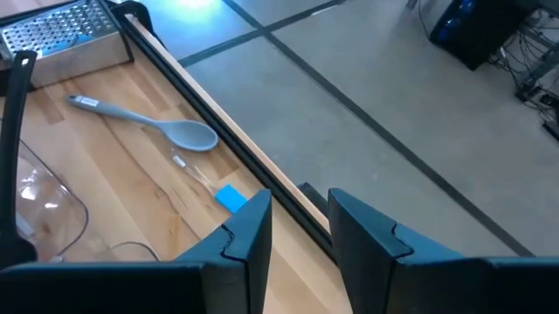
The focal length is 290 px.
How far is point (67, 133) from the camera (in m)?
0.459
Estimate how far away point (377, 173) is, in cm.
155.7
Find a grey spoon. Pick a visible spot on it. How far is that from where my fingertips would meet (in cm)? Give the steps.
Where the fingertips would meet: pixel (306, 203), depth ≈ 10.9 cm
Grey spoon: pixel (189, 133), depth ≈ 47.8 cm
Forward = object depth - fingertip depth = 47.8 - 10.9 = 36.9 cm
Right of the fingertips ≈ -16.0 cm
Down from the fingertips ≈ -5.4 cm
Straight-line distance = √(forward² + right² + down²) = √(36.9² + (-16.0)² + (-5.4)²) = 40.6 cm
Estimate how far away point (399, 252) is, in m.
0.062
